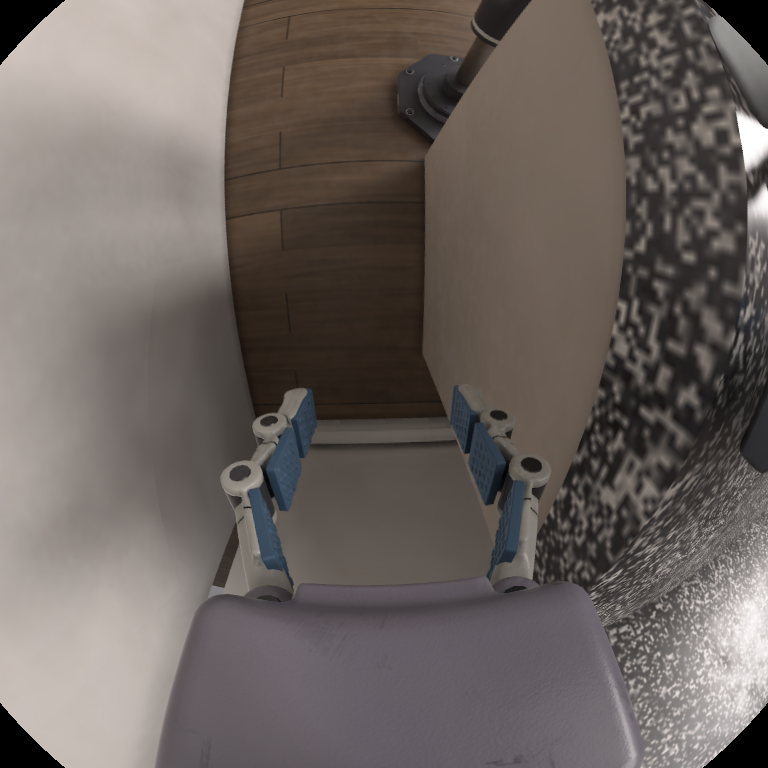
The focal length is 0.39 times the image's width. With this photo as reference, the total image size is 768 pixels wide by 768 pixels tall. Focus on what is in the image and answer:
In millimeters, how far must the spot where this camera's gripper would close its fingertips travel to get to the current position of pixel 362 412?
1000

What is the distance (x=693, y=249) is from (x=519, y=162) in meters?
0.250

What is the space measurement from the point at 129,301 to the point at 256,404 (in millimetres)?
714

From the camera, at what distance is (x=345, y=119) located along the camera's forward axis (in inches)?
26.56

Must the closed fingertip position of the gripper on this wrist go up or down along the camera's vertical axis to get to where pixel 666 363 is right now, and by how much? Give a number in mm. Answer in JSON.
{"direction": "up", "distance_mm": 26}

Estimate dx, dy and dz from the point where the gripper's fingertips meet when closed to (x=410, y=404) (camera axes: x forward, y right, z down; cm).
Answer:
(98.3, 9.9, 6.0)

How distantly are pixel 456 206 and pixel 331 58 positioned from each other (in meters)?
0.796

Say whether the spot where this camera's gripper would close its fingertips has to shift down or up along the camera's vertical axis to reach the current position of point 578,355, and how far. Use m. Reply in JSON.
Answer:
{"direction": "up", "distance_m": 0.039}

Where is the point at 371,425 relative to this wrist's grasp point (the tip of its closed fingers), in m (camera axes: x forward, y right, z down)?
(0.968, -0.046, 0.136)

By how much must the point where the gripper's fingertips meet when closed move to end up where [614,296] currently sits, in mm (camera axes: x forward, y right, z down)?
(9, 148, -74)

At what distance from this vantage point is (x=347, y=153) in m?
0.731

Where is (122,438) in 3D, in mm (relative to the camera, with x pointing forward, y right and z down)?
(419, -504, 105)

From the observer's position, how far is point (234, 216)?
2.614 ft

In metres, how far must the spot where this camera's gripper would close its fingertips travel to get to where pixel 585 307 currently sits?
0.170

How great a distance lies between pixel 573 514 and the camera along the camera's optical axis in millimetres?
153

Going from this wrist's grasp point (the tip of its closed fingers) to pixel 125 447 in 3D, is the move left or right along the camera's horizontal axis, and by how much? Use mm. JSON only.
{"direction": "left", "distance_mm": 503}

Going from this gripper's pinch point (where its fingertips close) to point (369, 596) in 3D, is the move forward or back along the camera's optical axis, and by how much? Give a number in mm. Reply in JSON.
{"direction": "back", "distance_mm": 93}

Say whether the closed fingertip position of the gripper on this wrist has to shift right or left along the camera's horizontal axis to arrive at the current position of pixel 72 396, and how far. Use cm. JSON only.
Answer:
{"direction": "left", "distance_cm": 50.3}

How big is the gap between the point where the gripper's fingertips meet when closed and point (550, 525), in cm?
15.4

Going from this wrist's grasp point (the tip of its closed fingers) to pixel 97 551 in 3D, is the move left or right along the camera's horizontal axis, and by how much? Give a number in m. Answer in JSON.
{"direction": "left", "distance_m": 0.497}
